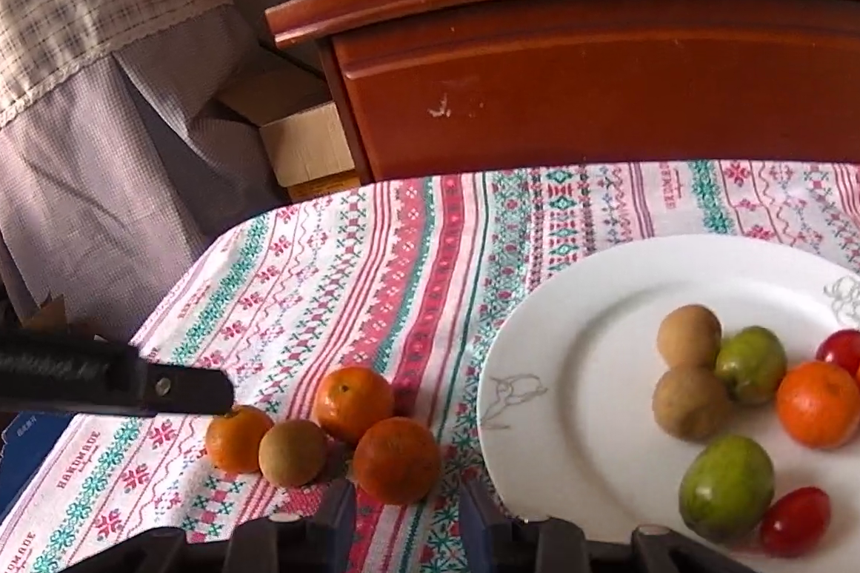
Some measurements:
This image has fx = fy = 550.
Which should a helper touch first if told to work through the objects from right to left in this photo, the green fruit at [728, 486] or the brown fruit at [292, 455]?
the green fruit
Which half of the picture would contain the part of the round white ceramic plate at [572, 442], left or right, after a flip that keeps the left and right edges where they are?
right
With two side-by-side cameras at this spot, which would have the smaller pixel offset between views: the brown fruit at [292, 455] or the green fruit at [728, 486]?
the brown fruit
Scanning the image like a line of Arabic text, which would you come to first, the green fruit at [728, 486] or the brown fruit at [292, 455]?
the green fruit
